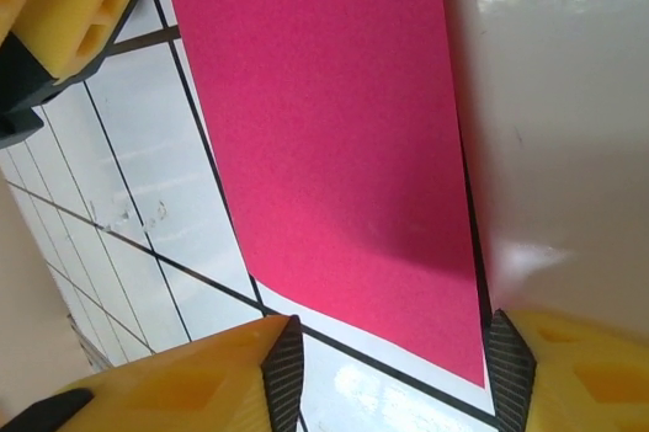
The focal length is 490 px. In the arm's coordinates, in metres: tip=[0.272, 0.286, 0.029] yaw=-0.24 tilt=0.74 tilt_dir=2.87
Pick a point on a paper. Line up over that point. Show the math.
Paper: pixel (325, 79)
Going straight down, the gripper lands at: (451, 290)
Offset right in the picture ≈ -0.033 m
Offset up in the picture ≈ 0.041 m
Picture right, in the arm's axes = (cos(yaw), sin(yaw)) = (cos(-0.24), sin(-0.24)) = (0.971, -0.238)
Picture up, in the arm's axes = (-sin(yaw), cos(yaw)) = (0.238, 0.971)
Move = offset right × picture right + offset up × picture up = -0.033 × (0.971, -0.238) + 0.041 × (0.238, 0.971) = (-0.022, 0.048) m
Goal = tip + move = (0.272, 0.286) + (-0.022, 0.048) = (0.250, 0.334) m
Distance to move = √((-0.022)² + 0.048²) = 0.053 m
Lined up to begin with (within 0.02 m)? 0.053 ≥ 0.02, so no
